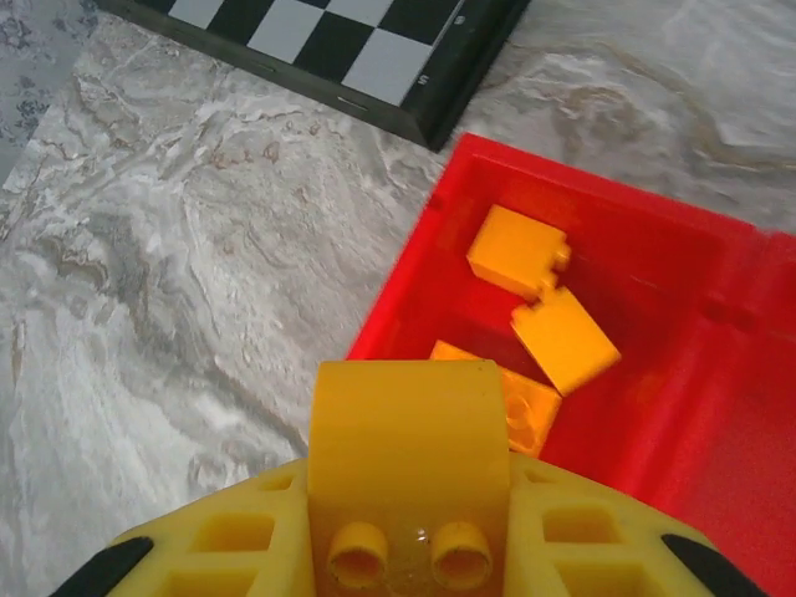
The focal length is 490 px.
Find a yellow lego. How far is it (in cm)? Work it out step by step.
Position in the image: (556, 330)
Endpoints: (538, 304), (592, 376)
Size in pixels = √((592 − 538)² + (376 − 304)²) = 90 px
Actual size ≈ 4.0 cm
Distance from the camera = focal length × actual size ÷ size in pixels = 490 × 4.0 ÷ 90 = 21.8 cm
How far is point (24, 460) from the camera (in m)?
0.341
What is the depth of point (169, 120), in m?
0.372
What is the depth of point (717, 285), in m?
0.169
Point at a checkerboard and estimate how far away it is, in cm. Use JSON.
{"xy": [363, 56], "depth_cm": 28.2}
